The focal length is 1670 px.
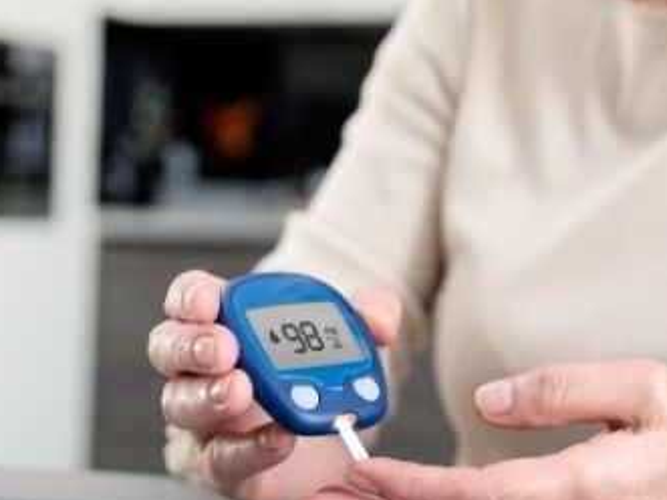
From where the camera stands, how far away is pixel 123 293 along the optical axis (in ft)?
11.8

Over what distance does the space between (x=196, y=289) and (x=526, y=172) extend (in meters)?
0.55

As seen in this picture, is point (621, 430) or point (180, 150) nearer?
point (621, 430)

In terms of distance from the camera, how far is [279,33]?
4.24 meters

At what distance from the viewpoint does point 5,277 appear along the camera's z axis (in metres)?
3.87

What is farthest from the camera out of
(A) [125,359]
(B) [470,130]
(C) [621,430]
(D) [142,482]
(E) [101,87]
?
(E) [101,87]

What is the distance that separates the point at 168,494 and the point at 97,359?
8.59 ft

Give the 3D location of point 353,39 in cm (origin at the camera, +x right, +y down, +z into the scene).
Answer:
(5, -52, 416)

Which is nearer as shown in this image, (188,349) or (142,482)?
(188,349)

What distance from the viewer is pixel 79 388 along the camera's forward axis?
13.6 ft

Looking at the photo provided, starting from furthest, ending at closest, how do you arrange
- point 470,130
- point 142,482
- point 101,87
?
1. point 101,87
2. point 470,130
3. point 142,482

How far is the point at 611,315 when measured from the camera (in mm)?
1171

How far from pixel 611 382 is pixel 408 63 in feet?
2.14

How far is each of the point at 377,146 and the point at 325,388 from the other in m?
0.57

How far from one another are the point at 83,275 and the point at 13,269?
0.94 feet

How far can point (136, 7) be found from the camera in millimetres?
4206

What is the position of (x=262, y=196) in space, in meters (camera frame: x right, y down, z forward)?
(-0.18, -0.14, 4.32)

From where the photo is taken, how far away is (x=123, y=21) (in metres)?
4.30

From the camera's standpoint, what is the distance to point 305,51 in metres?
4.22

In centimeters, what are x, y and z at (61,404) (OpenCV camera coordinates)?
(-65, 37, 407)

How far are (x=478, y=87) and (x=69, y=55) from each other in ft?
9.37

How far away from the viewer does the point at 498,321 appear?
47.8 inches
